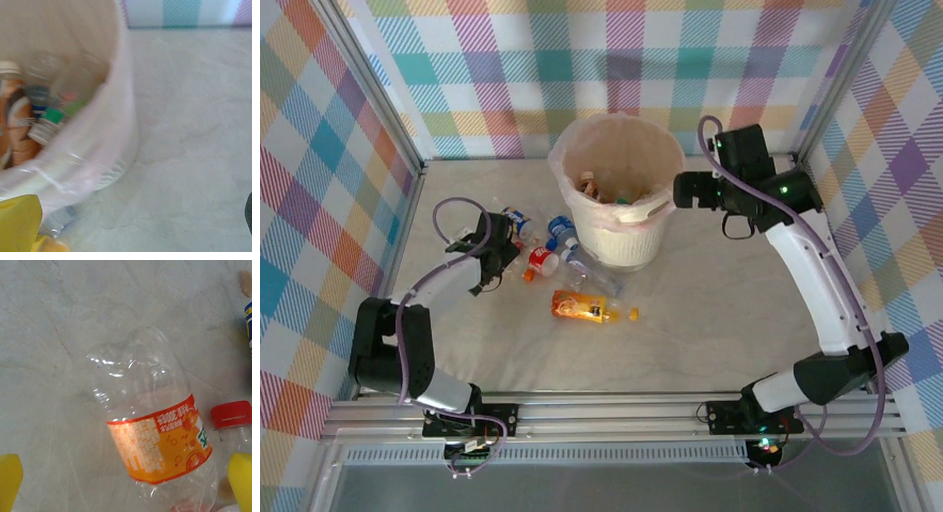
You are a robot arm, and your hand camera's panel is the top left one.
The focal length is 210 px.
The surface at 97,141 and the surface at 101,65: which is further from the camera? surface at 101,65
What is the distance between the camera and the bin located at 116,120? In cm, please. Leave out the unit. 15.0
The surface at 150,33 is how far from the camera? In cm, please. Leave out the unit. 52.3
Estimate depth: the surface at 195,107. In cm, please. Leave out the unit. 44.2
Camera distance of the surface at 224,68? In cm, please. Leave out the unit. 46.1
